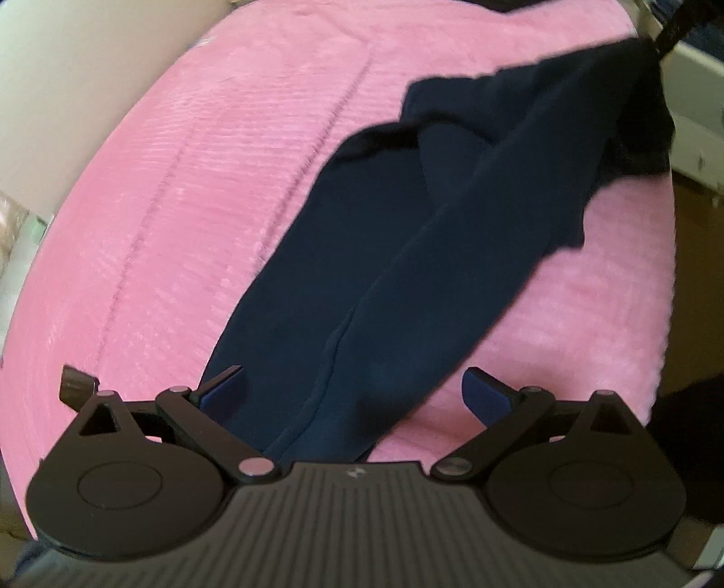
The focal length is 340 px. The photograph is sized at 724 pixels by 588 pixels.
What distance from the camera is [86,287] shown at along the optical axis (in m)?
0.486

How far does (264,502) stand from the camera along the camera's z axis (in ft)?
0.170

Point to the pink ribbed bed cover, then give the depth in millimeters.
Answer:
[204,180], 454 millimeters

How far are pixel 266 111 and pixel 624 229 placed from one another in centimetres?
50.7

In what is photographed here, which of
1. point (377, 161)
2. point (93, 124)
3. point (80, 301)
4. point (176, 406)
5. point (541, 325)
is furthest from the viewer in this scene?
point (93, 124)

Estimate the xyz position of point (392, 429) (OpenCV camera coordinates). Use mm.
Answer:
(28, 110, 245)

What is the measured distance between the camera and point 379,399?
24.3cm

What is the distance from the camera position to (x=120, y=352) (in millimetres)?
389

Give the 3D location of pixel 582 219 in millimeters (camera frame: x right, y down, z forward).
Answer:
(192, -59, 233)

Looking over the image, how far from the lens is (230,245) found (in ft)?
1.244

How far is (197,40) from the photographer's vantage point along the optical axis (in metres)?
0.924

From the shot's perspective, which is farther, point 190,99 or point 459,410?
point 190,99

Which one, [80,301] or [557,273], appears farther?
[80,301]

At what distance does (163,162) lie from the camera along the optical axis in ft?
1.749

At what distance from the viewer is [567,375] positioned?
20.6 cm

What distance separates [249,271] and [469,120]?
28.0 centimetres

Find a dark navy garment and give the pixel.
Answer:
[407, 253]

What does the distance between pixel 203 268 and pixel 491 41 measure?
19.93 inches

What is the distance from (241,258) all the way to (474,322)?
0.851 feet
